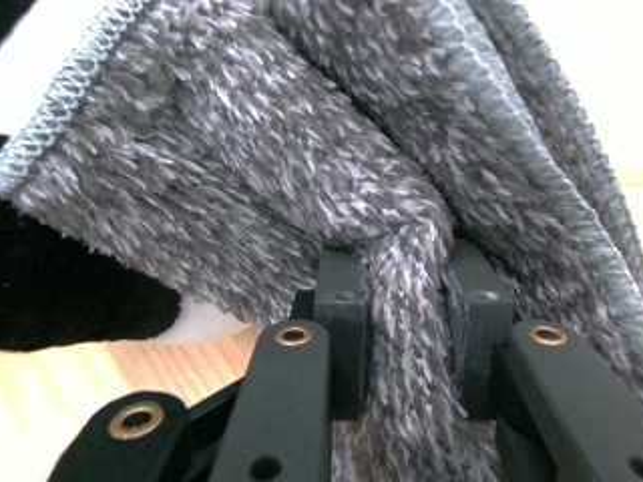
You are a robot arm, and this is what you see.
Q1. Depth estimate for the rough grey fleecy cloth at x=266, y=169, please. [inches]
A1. 3.8 in

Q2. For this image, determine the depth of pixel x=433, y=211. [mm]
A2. 89 mm

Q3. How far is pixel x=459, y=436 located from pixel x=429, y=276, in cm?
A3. 3.0 cm

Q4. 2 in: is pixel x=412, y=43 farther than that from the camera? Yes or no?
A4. Yes

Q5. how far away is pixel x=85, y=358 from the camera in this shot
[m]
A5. 0.193 m

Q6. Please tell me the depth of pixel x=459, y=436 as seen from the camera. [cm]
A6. 7.9 cm

